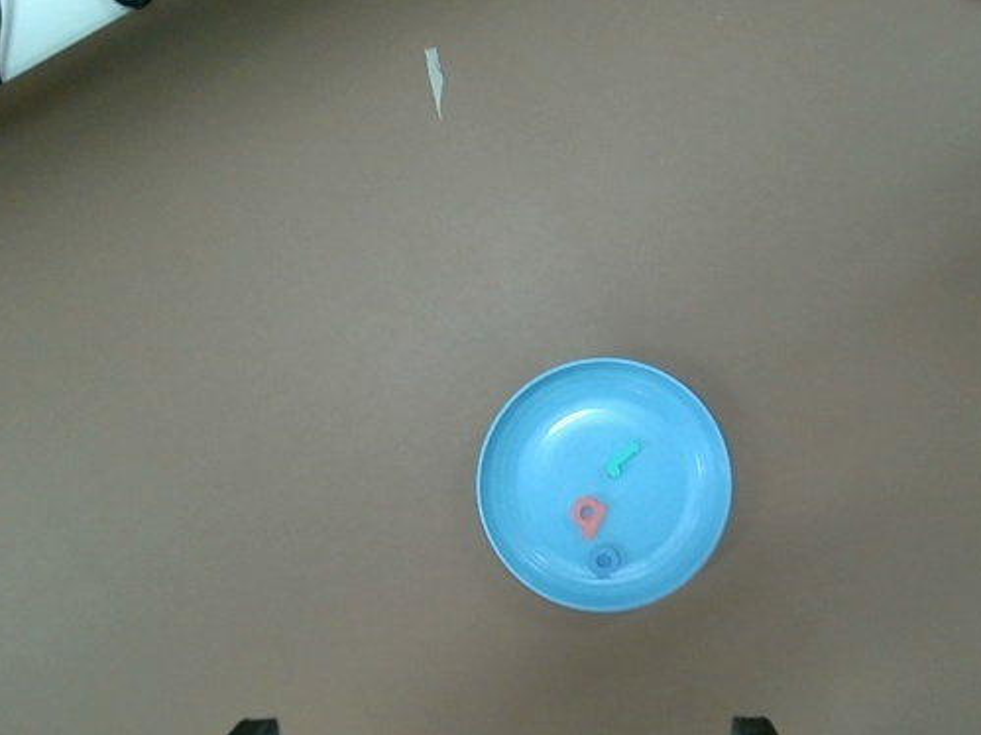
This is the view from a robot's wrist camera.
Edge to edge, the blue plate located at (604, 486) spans 195 millimetres.
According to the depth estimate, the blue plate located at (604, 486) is 607 millimetres from the camera.
